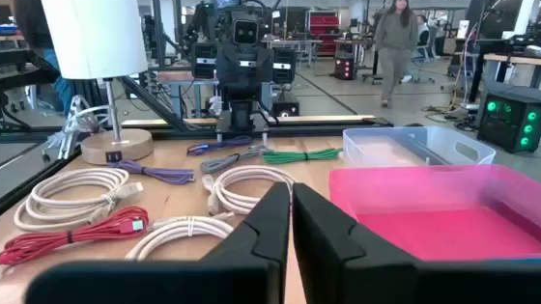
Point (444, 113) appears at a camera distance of 4.02 m.
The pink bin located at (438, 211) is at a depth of 0.46 m.
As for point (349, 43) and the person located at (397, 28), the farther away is point (349, 43).
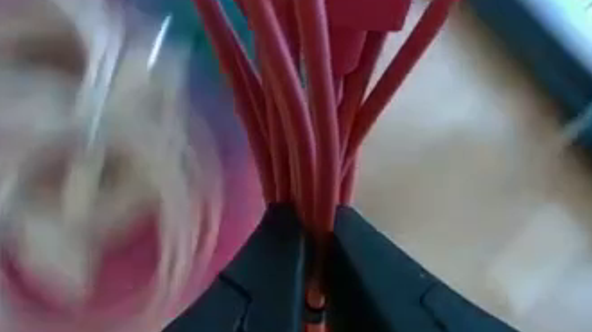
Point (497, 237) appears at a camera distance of 0.46 m.
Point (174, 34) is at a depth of 0.37 m.
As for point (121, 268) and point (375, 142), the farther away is point (375, 142).
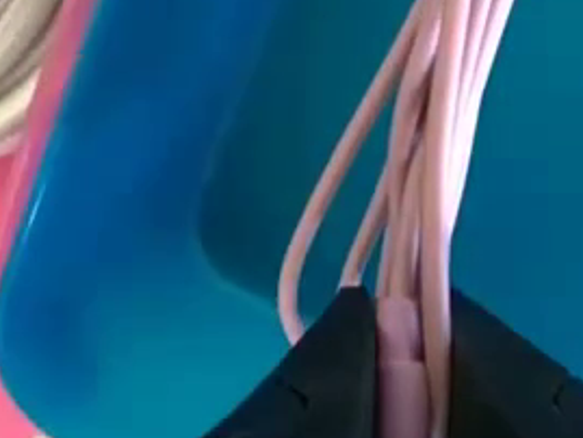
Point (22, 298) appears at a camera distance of 0.12 m.
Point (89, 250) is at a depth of 0.14 m.
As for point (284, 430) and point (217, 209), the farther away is point (217, 209).
